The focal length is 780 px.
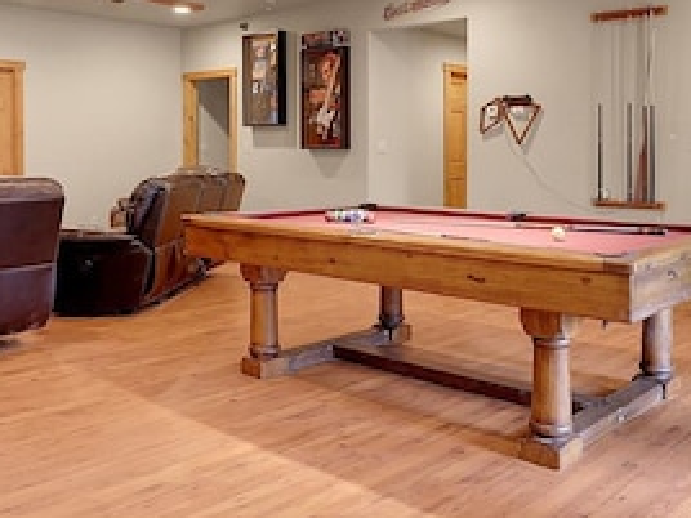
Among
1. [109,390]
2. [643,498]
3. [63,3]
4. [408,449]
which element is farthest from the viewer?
[63,3]

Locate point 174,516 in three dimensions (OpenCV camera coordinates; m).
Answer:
(-0.53, 0.80, 2.66)

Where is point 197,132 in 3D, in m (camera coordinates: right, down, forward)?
(-1.89, -1.68, 10.26)

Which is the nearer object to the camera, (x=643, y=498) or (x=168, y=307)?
(x=643, y=498)

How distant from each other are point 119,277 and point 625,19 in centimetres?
411

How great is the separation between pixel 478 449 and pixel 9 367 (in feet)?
8.70

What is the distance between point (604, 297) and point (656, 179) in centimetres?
351

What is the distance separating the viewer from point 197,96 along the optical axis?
10.1 m

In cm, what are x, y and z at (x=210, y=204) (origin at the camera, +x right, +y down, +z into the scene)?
(-101, -44, 609)

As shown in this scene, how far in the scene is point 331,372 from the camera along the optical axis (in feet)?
13.8

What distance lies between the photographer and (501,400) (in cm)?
365

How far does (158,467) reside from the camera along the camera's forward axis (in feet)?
10.0

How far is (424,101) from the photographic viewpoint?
867 cm

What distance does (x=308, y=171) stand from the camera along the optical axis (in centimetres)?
861

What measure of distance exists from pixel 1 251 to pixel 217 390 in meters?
1.42

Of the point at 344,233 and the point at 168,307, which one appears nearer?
the point at 344,233

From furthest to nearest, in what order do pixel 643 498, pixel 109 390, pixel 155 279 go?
pixel 155 279
pixel 109 390
pixel 643 498

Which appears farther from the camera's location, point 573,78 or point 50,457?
point 573,78

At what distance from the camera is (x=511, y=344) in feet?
15.2

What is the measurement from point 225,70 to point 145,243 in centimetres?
457

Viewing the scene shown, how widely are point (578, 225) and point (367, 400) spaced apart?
1311 millimetres

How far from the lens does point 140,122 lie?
9810 mm

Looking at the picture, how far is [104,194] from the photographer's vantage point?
9647 millimetres
